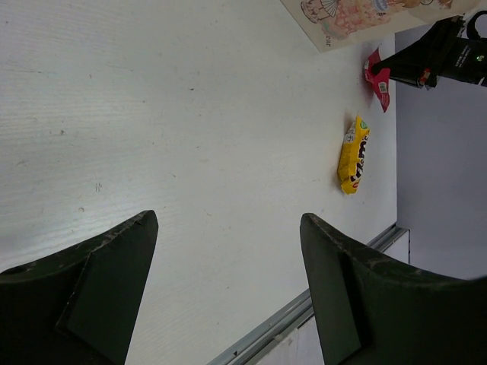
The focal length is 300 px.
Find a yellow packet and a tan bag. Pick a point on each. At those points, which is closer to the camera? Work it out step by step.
Yellow packet: pixel (351, 166), depth ~ 46.0 cm
Tan bag: pixel (333, 23), depth ~ 37.2 cm
Depths: 37.2 < 46.0
Closer: tan bag
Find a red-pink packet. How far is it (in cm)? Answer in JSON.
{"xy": [379, 80], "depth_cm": 51.4}
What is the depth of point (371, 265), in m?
0.079
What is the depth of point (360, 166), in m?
0.457
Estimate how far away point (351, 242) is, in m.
0.102
